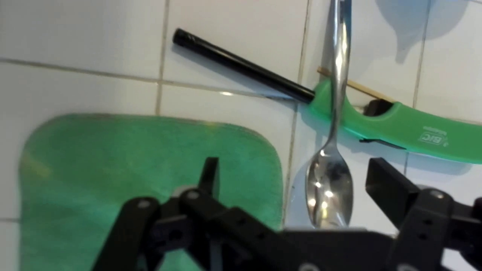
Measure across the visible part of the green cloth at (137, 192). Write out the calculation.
True span ≈ 19.8 cm
Edges: (19, 192), (282, 192)
Span in the image = 282 − 19 = 263 px
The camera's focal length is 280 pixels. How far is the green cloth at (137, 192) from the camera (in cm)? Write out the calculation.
Distance from the camera = focal length × true span ÷ span in the image = 280 × 19.8 ÷ 263 = 21.1 cm
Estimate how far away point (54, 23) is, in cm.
19.6
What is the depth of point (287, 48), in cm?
22.7
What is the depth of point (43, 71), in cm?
19.7
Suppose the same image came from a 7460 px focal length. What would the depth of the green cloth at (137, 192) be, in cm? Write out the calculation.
Distance from the camera = focal length × true span ÷ span in the image = 7460 × 19.8 ÷ 263 = 561.6 cm
